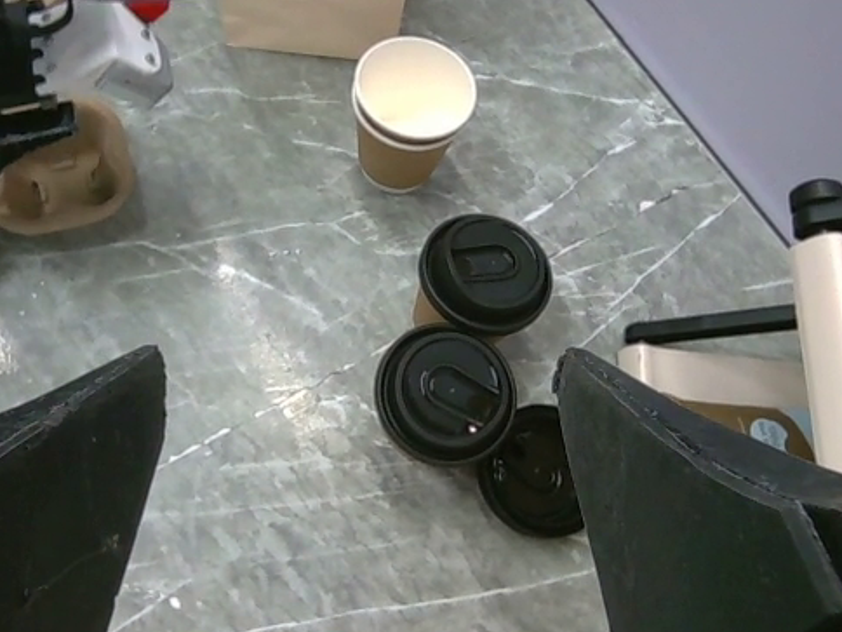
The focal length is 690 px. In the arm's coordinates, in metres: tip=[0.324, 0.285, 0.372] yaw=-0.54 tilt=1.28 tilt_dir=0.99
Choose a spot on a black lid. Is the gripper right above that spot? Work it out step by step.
Black lid: pixel (444, 382)
Spot straight below the gripper: (317, 507)
Error right in the image ≈ 0.072 m
Error up in the image ≈ 0.065 m
Image right, in the arm's axes = (cos(yaw), sin(yaw)) = (cos(-0.54), sin(-0.54)) = (0.858, -0.514)
Image up, in the arm's axes = (-sin(yaw), cos(yaw)) = (0.514, 0.858)
Move = error right × image right + error up × image up = 0.072 × (0.858, -0.514) + 0.065 × (0.514, 0.858) = (0.095, 0.019) m
Goal = tip + move = (0.324, 0.285) + (0.095, 0.019) = (0.419, 0.304) m
Distance to move = √(0.095² + 0.019²) = 0.097 m
Lined up (within 0.02 m)? 0.097 ≥ 0.02, so no
